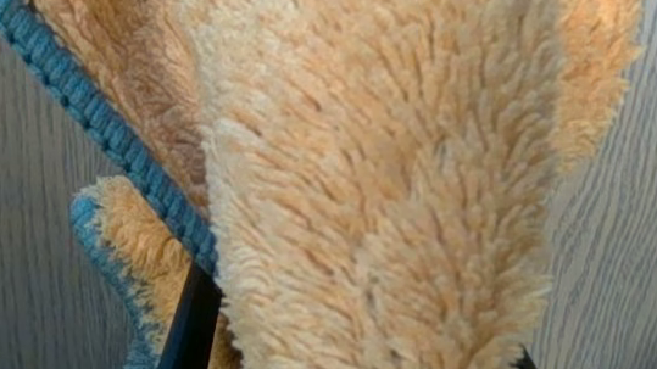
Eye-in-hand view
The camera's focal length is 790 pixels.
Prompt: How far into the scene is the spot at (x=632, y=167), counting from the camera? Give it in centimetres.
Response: Approximately 44 cm

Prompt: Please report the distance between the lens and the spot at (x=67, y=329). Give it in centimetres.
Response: Approximately 47 cm

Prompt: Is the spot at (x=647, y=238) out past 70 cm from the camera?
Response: No

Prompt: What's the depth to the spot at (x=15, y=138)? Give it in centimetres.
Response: Approximately 43 cm

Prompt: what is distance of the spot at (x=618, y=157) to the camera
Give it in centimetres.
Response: Approximately 44 cm

